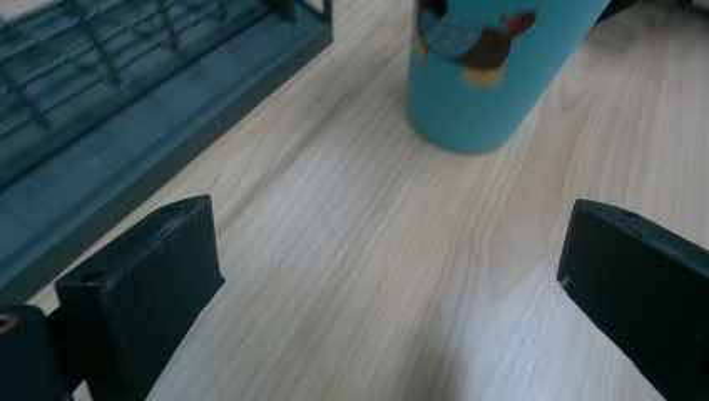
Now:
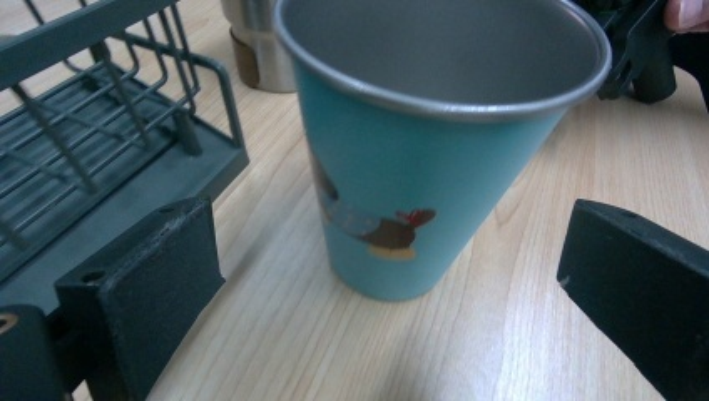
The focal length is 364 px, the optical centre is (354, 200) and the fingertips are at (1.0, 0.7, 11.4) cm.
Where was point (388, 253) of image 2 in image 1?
[479, 76]
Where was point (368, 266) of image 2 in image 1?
[453, 102]
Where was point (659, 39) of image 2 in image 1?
out of view
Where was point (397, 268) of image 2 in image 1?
[481, 98]
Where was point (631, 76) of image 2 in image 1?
out of view
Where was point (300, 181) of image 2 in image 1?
[382, 56]
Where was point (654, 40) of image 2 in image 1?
out of view
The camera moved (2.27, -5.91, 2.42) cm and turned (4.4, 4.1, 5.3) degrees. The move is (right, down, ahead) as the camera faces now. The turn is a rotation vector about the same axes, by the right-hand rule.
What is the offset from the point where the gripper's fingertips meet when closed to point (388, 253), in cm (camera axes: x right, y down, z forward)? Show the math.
Same point in image 1: (479, 76)
Lens distortion: small
Corrected for the turn = (479, 76) rotated by (-4.4, -4.1, -5.3) degrees = (438, 99)
Disparity in y = 99 - 253 = -154 px
Pixels from centre = 99 - 200 = -101 px
Depth = (focal length × move down - pixels from centre × move ahead) / disparity = (364 × (-5.91) - (-101) × 2.42) / (-154) = (-2151.24 - (-244.42)) / (-154) = -1906.82 / (-154) = 12.4 cm
Right of the camera = (x - centre x) × depth / focal length = (388 - 354) × 12.4 / 364 = 1.2 cm
Down from the camera = (y - centre y) × depth / focal length = (253 - 200) × 12.4 / 364 = 1.8 cm
From the fingertips = (right, down, depth) - fingertips = (1.2, 1.8, 12.4) - (1.0, 0.7, 11.4) = (0.2, 1.1, 1.0) cm
Between the fingers? maybe
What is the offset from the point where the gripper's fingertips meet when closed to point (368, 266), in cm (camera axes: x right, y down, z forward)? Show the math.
Same point in image 1: (453, 102)
Lens distortion: small
Corrected for the turn = (453, 102) rotated by (-4.4, -4.1, -5.3) degrees = (416, 125)
Disparity in y = 125 - 266 = -141 px
Pixels from centre = 125 - 200 = -75 px
Depth = (focal length × move down - pixels from centre × move ahead) / disparity = (364 × (-5.91) - (-75) × 2.42) / (-141) = (-2151.24 - (-181.5)) / (-141) = -1969.74 / (-141) = 14.0 cm
Right of the camera = (x - centre x) × depth / focal length = (368 - 354) × 14.0 / 364 = 0.5 cm
Down from the camera = (y - centre y) × depth / focal length = (266 - 200) × 14.0 / 364 = 2.5 cm
From the fingertips = (right, down, depth) - fingertips = (0.5, 2.5, 14.0) - (1.0, 0.7, 11.4) = (-0.5, 1.8, 2.6) cm
Between the fingers? no
